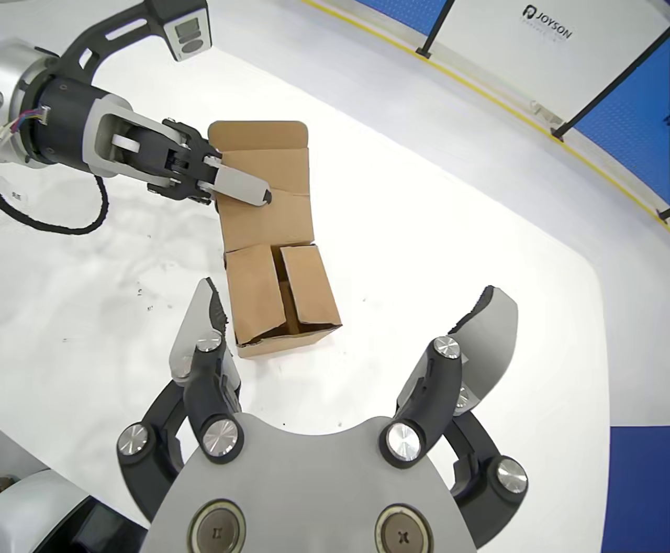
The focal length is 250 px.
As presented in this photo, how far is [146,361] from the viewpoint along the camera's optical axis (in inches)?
9.45

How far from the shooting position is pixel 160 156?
16.1 cm

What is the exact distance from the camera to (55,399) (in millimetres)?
213

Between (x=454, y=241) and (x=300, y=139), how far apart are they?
300 millimetres

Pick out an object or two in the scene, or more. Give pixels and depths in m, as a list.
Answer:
- brown corrugated carton [273,245]: 0.225 m

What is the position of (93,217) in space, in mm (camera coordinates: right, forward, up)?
(-245, 282, 69)

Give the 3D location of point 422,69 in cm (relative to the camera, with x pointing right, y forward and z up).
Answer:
(92.8, 192.5, 173.0)

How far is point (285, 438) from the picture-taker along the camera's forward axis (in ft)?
0.202

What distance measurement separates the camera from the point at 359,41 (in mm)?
1895

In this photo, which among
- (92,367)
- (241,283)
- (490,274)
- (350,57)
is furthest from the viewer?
(350,57)

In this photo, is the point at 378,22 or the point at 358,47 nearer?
the point at 358,47

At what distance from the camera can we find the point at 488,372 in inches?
2.70

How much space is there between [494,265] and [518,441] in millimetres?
241

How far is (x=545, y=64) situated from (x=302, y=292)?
292.7cm

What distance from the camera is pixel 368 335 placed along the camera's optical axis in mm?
294

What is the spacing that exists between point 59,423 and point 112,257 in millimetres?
158

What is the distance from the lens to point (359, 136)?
0.430m
